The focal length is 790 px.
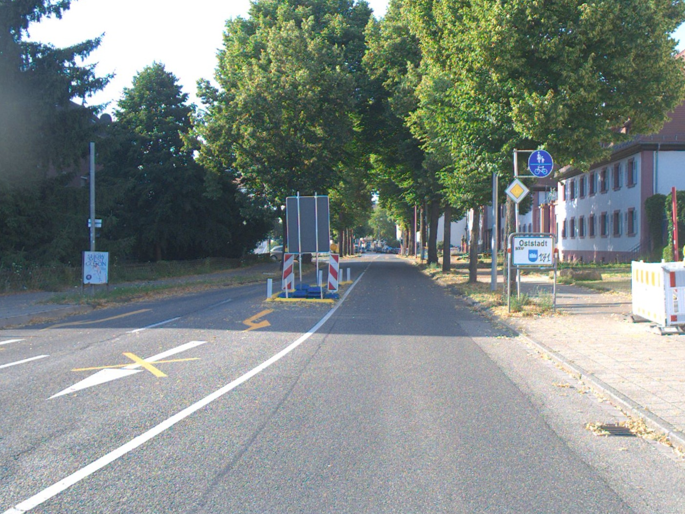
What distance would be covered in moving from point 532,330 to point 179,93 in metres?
42.7

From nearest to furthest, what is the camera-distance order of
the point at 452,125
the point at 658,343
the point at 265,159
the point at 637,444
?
the point at 637,444 → the point at 658,343 → the point at 452,125 → the point at 265,159

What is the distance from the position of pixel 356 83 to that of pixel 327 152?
8954mm

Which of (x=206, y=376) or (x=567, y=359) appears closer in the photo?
(x=206, y=376)

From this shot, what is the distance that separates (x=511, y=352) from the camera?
1191cm

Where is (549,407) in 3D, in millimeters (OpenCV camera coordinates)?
(2099, 1454, 7906)

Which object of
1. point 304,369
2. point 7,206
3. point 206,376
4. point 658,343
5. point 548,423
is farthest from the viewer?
point 7,206

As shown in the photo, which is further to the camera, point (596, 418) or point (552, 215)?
point (552, 215)

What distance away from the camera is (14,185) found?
28.2 meters

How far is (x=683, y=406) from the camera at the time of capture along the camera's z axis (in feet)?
24.5

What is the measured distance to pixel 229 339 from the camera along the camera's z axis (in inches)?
516

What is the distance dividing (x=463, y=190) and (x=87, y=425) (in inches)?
938

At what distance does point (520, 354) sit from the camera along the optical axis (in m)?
11.6

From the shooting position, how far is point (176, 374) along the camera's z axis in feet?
31.7

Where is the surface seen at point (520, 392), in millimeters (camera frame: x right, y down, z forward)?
(1989, 1442, 8742)

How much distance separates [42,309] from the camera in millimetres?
18055

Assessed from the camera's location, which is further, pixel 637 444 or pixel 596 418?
pixel 596 418

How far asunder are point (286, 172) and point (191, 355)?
97.0 ft

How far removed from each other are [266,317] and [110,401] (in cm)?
938

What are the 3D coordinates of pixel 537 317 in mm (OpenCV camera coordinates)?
(4132, 1224, 16557)

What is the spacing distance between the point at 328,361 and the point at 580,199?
178ft

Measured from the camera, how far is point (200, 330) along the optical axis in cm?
1446

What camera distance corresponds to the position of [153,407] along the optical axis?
779 cm
